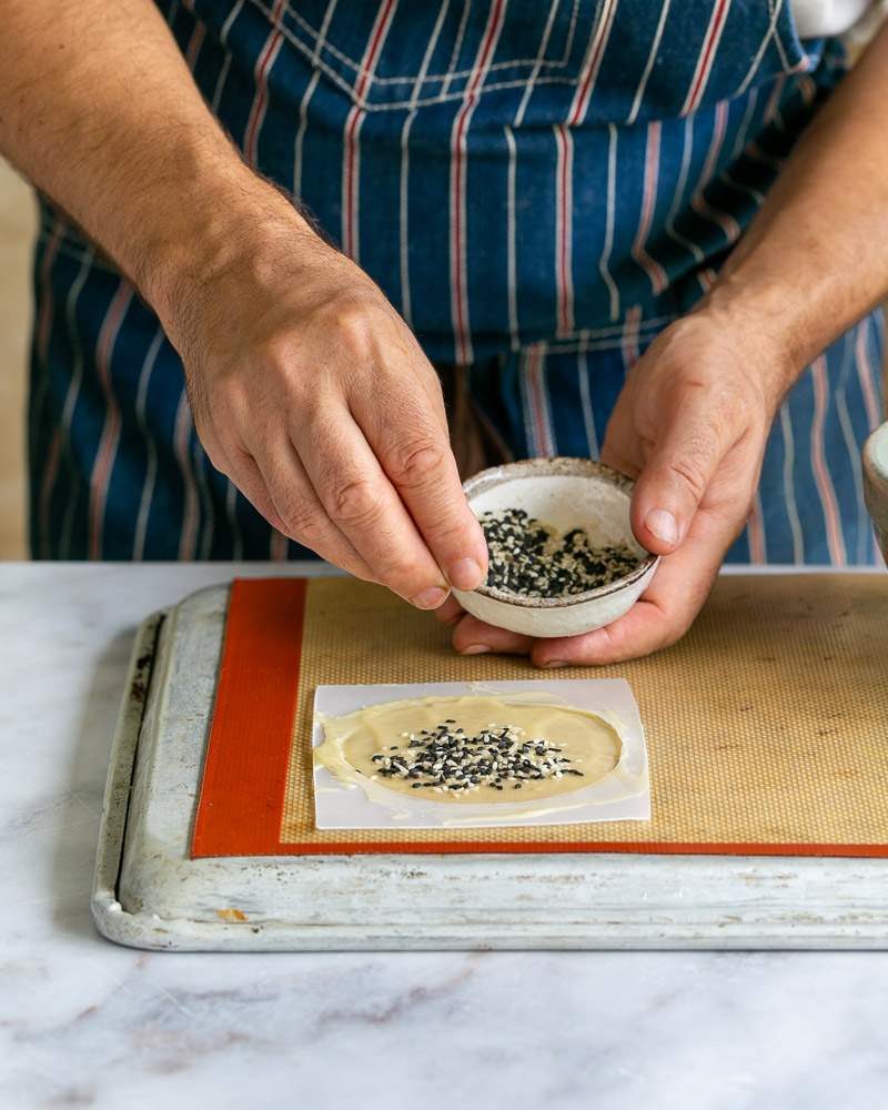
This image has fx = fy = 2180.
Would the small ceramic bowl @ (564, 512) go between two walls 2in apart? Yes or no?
no
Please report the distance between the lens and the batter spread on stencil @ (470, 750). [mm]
The camera sees the batter spread on stencil @ (470, 750) at a depth of 786mm.
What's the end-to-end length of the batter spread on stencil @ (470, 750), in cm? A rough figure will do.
End to end, the batter spread on stencil @ (470, 750) spans about 11cm.
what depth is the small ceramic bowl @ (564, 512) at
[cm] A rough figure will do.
Along the camera's viewing axis, the small ceramic bowl @ (564, 512) is 90cm out.
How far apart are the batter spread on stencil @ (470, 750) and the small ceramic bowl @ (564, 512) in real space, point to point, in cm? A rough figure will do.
The real-world distance between the batter spread on stencil @ (470, 750) and the small ceramic bowl @ (564, 512) is approximately 15cm.
